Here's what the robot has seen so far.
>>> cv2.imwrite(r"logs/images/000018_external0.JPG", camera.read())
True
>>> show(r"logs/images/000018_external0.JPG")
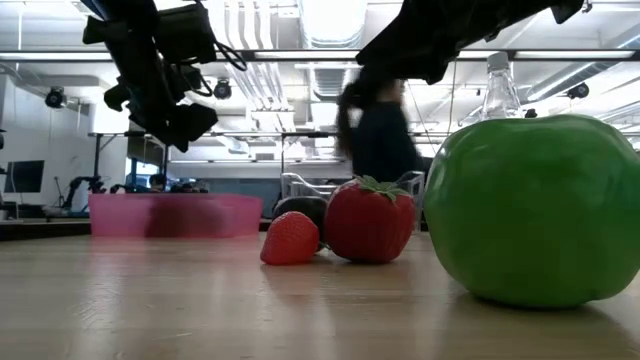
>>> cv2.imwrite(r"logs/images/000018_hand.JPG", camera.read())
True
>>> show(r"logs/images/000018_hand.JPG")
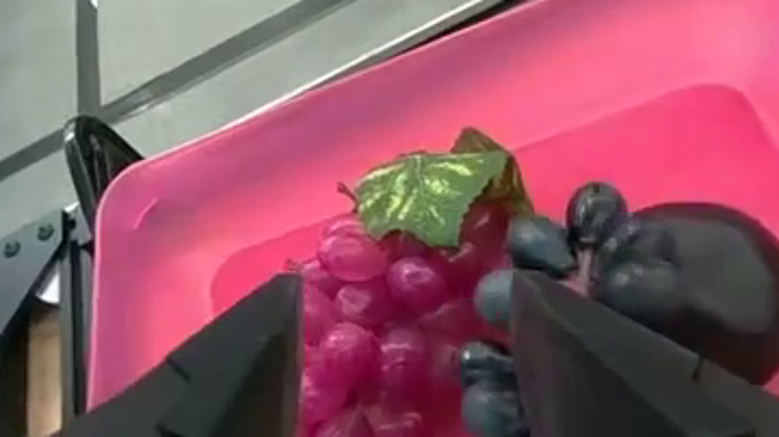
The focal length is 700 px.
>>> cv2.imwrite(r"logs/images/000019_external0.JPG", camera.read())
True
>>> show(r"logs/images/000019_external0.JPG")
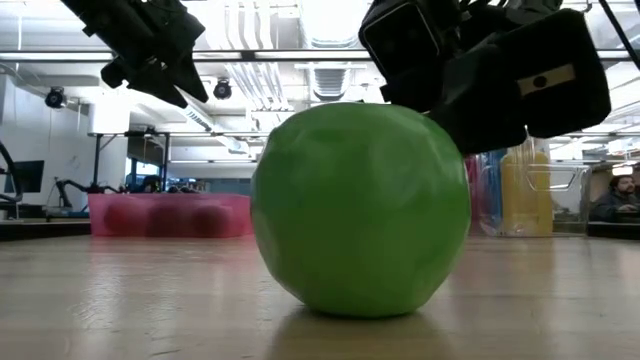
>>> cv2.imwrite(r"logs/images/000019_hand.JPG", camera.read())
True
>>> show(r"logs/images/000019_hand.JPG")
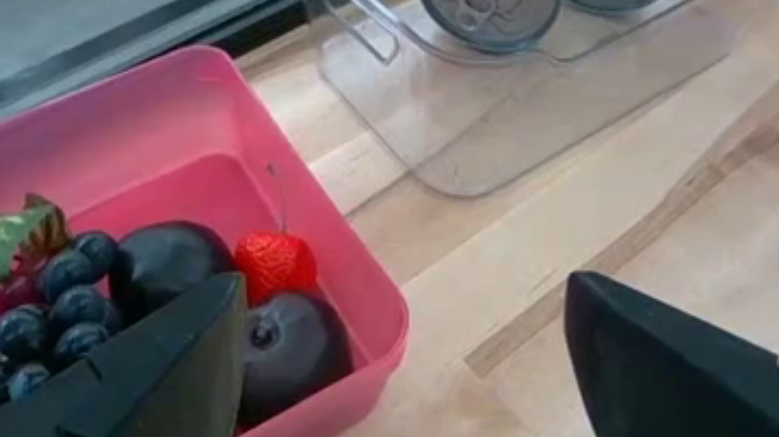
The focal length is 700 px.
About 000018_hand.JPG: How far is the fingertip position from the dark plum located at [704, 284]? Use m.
0.119 m

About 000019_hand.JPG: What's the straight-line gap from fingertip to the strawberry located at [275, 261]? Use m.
0.187 m

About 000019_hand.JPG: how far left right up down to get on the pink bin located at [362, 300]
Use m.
0.004 m left / 0.088 m down

